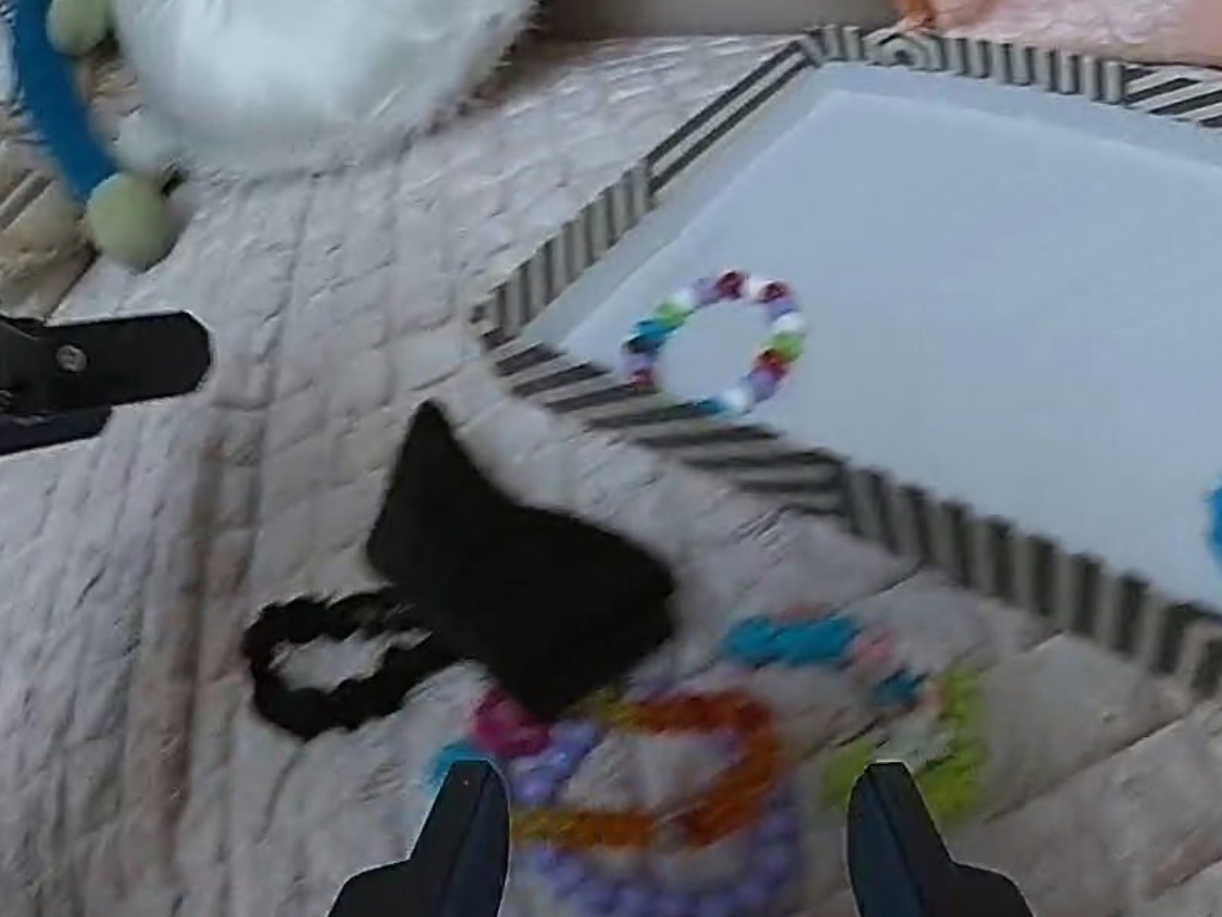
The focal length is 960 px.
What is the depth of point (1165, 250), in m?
0.289
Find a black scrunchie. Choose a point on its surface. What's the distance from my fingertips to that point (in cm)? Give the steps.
Where the fingertips would meet: at (669, 811), depth ≈ 12.9 cm
Black scrunchie: at (313, 620), depth ≈ 26.7 cm
Ahead = object depth − fingertip depth = 26.7 − 12.9 = 13.8 cm
Right of the fingertips ≈ -10.3 cm
Down from the fingertips ≈ -1.5 cm
Total distance = √(ahead² + right² + down²) = √(13.8² + (-10.3)² + (-1.5)²) = 17.3 cm
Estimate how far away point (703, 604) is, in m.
0.261
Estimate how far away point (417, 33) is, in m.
0.462
